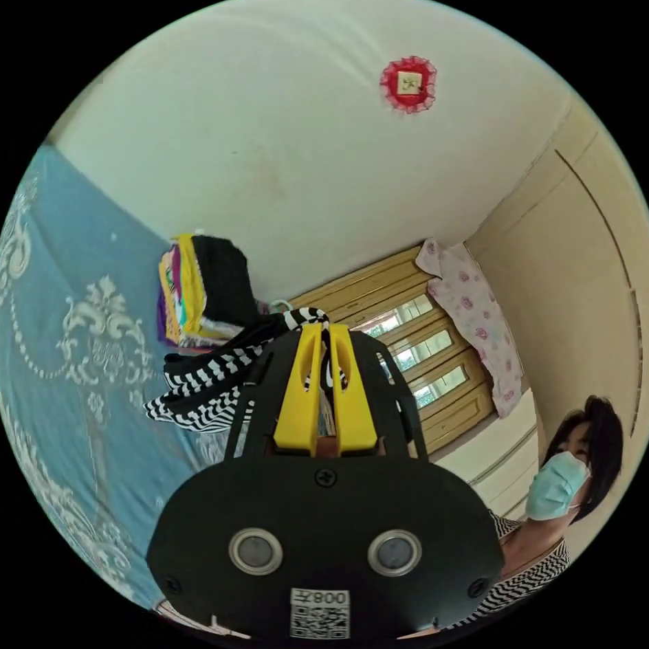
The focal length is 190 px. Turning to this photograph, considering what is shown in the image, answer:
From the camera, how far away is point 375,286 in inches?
76.87

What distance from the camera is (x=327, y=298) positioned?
1.97 meters

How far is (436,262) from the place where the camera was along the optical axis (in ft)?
6.17

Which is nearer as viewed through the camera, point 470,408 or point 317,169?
point 317,169

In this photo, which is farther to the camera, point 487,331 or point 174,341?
point 487,331

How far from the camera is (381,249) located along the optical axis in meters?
1.83

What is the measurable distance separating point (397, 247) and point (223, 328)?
6.471 feet

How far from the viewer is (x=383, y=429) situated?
0.06 meters

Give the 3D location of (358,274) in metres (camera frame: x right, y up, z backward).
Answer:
(0.361, 0.531, -1.998)

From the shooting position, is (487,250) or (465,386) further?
(487,250)

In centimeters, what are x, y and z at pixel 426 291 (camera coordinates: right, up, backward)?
(110.1, 35.9, -190.0)

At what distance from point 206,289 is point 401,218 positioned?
1.57 metres

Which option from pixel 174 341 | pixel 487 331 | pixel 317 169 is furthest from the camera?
pixel 487 331

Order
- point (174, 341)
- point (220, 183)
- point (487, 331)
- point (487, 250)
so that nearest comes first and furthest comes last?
point (174, 341) → point (220, 183) → point (487, 331) → point (487, 250)

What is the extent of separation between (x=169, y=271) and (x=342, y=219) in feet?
3.52

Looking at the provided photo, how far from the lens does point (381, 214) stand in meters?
1.29

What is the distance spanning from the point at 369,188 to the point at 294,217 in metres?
0.49

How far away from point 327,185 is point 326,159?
0.536ft

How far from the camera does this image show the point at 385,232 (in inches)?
61.19

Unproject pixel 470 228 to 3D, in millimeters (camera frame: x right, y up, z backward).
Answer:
(2082, 1389, -2090)

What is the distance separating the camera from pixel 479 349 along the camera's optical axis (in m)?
1.58

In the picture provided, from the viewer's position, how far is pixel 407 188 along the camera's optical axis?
1.07m

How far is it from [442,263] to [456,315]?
2.045 ft
